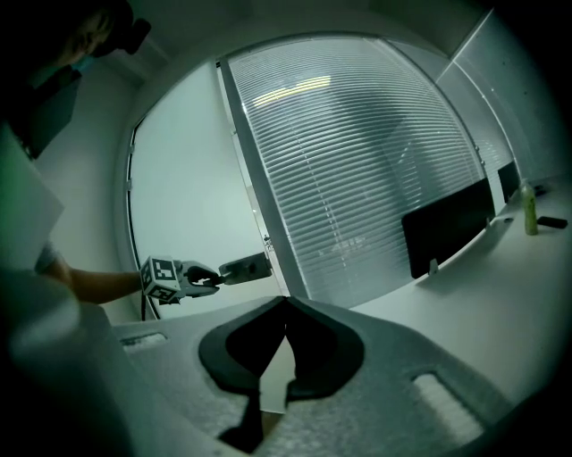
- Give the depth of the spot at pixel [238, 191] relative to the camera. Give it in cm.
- 45.6 centimeters.
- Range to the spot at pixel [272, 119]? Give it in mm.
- 453 millimeters.
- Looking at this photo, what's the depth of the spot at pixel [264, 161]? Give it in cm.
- 45.3 centimeters.
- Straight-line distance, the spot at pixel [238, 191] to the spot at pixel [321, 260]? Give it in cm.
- 37.7 centimeters.
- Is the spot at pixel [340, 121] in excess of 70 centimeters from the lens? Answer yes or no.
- No.
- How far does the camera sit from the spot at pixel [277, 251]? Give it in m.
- 0.439 meters.
